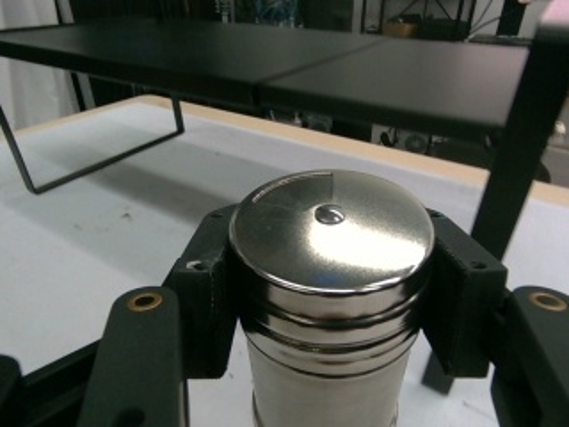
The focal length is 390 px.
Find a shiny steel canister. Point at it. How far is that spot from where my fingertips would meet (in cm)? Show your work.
Where the fingertips would meet: pixel (316, 234), depth: about 11.2 cm
Shiny steel canister: pixel (331, 228), depth: about 7.8 cm
Ahead = object depth - fingertip depth = 7.8 - 11.2 = -3.4 cm
Right of the fingertips: about 0.0 cm
Down from the fingertips: about -0.3 cm
Distance = sqrt(ahead^2 + right^2 + down^2) = sqrt((-3.4)^2 + 0.0^2 + (-0.3)^2) = 3.4 cm
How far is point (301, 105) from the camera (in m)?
0.182
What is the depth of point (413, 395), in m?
0.208
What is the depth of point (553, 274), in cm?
29.0
